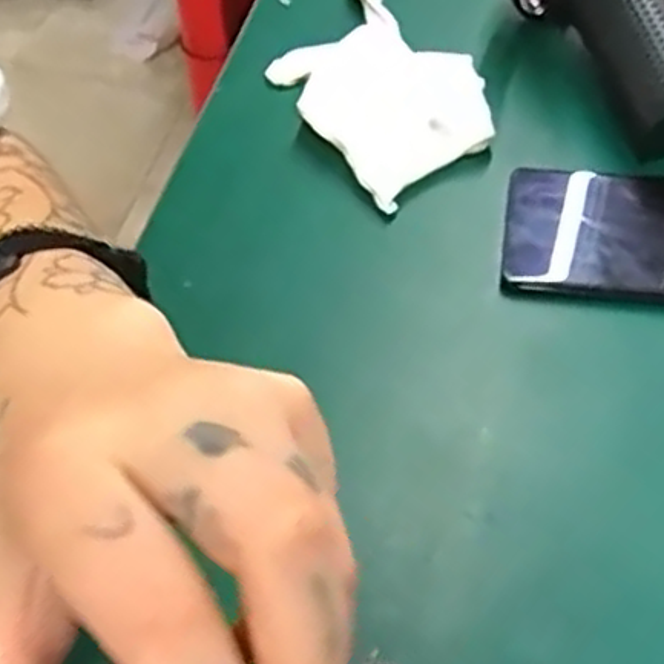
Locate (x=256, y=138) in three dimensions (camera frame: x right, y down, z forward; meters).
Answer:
(-0.040, -0.105, 0.519)

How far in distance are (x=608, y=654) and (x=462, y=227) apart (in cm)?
21.3

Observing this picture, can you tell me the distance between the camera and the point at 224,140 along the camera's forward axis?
53.3 centimetres

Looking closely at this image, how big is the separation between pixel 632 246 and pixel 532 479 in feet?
0.410

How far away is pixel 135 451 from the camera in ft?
0.596

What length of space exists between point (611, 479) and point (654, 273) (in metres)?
0.104

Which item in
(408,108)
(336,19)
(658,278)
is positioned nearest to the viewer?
(658,278)

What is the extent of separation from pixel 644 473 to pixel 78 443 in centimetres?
27.8

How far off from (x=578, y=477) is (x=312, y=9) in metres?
0.318

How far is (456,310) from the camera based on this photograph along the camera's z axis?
44.6 centimetres

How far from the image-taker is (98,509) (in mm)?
174

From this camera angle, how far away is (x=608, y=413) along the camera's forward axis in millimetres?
407

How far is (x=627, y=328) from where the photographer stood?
16.61 inches

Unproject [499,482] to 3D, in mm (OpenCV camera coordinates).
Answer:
(73, 66, 402)

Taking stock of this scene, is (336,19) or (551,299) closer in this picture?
(551,299)

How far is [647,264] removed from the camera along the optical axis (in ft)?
1.419

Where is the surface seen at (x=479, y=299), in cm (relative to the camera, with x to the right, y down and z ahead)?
(7.1, -1.5, 44.5)

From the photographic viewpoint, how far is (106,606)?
0.164 metres

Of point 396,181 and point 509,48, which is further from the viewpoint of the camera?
point 509,48

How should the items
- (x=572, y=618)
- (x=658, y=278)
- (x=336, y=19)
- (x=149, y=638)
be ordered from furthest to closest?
(x=336, y=19)
(x=658, y=278)
(x=572, y=618)
(x=149, y=638)

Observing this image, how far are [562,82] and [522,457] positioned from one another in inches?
8.88

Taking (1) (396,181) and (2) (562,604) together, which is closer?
(2) (562,604)

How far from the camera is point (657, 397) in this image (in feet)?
1.328
